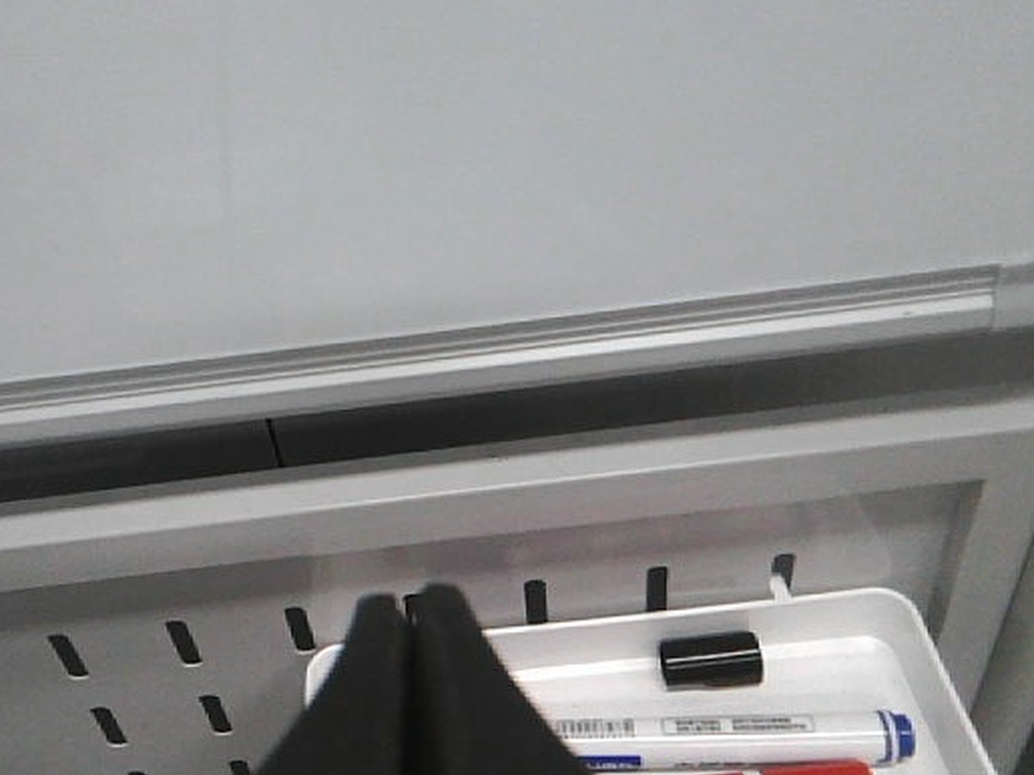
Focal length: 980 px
Q1. Suppose the image is mirrored so that its top and bottom trade places. Is the white tray at pixel (954, 741) then on the left or right side?
A1. Right.

Q2. Which side of the image centre has room free of the white tray at pixel (954, 741), left or right?
A2. Left.

